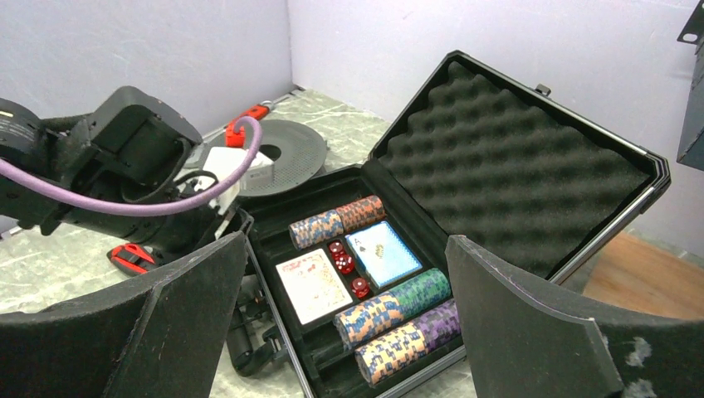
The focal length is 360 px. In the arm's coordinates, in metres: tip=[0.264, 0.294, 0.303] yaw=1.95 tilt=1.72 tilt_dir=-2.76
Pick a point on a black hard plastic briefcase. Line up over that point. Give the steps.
Black hard plastic briefcase: pixel (492, 167)
Where the gripper would land: below the image
Gap right in the image ≈ 0.174 m
Gap up in the image ≈ 0.271 m
Image right, in the arm's axes = (cos(yaw), sin(yaw)) = (cos(1.95), sin(1.95)) = (-0.370, 0.929)
Image up, in the arm's axes = (-sin(yaw), cos(yaw)) = (-0.929, -0.370)
Move = gap right * image right + gap up * image up = 0.174 * (-0.370, 0.929) + 0.271 * (-0.929, -0.370) = (-0.316, 0.061) m
Goal = tip + move = (0.264, 0.294) + (-0.316, 0.061) = (-0.052, 0.355) m
Distance to move = sqrt((-0.316)^2 + 0.061^2) = 0.322 m
Lined up before the move (within 0.02 m)? 0.322 >= 0.02, so no
